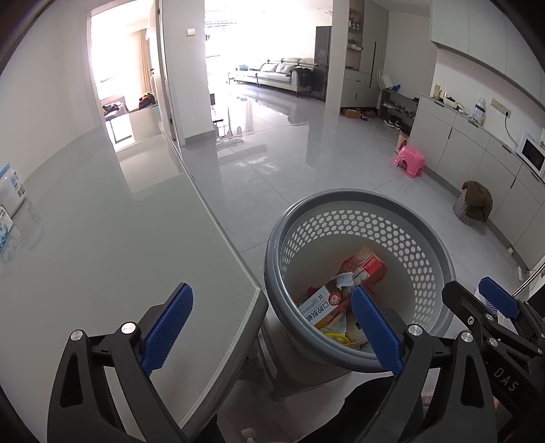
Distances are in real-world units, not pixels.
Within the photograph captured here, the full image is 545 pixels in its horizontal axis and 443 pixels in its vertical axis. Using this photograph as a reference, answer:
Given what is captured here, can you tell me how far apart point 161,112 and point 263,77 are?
10.489 feet

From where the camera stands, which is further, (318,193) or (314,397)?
(314,397)

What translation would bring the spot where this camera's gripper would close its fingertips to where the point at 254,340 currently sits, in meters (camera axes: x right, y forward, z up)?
(-0.016, 0.030, -0.061)

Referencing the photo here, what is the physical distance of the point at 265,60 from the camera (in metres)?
4.658

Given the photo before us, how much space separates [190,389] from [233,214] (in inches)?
49.19

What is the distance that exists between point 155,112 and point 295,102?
344.8 cm

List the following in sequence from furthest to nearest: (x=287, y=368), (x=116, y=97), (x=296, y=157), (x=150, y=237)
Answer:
1. (x=116, y=97)
2. (x=296, y=157)
3. (x=287, y=368)
4. (x=150, y=237)

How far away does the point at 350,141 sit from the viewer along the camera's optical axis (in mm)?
2187

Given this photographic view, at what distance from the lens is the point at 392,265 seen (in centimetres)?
33.1

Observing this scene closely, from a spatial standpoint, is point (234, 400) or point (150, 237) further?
point (234, 400)

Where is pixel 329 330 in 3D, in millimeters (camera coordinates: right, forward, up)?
(111, 364, -201)

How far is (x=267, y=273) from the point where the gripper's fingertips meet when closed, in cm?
8.5

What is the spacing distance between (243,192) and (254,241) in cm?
47.7

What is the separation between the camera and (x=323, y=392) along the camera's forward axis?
62.7 cm

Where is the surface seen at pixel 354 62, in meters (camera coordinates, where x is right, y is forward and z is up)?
(1.320, 2.392, 2.670)

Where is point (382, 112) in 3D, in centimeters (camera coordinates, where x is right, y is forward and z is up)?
(205.9, 308.0, 216.3)

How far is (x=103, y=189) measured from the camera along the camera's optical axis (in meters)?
0.290

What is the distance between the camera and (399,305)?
298mm

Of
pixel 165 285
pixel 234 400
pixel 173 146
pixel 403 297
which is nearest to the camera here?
pixel 165 285

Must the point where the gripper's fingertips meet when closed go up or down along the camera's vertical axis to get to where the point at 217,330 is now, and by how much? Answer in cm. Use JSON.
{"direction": "down", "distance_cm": 4.9}

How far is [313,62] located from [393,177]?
11.545ft

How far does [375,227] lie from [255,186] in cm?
127.9

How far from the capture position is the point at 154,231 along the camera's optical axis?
0.223m

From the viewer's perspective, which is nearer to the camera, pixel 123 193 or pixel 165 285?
pixel 165 285

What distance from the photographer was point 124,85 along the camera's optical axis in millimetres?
3327

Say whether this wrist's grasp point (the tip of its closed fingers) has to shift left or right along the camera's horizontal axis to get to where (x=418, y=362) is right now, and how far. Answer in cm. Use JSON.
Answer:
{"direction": "right", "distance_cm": 5.0}

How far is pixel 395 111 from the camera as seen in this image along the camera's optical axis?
2844mm
